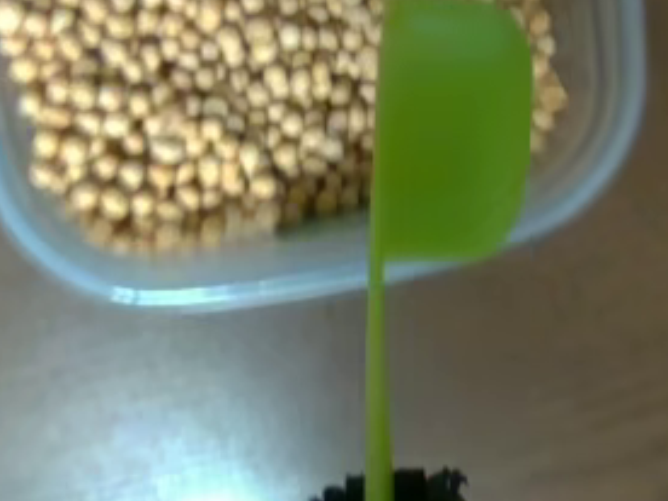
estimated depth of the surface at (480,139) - 0.115 meters
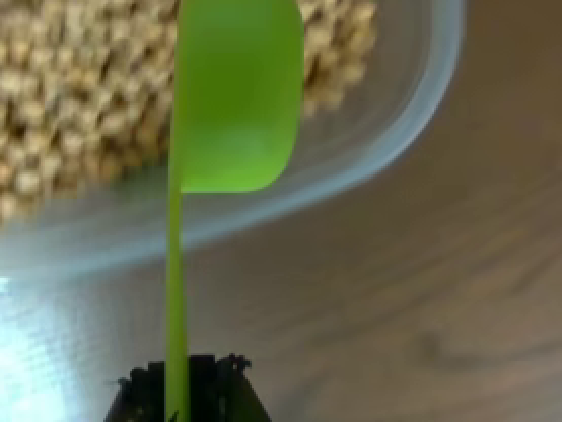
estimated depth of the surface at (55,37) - 0.155 meters
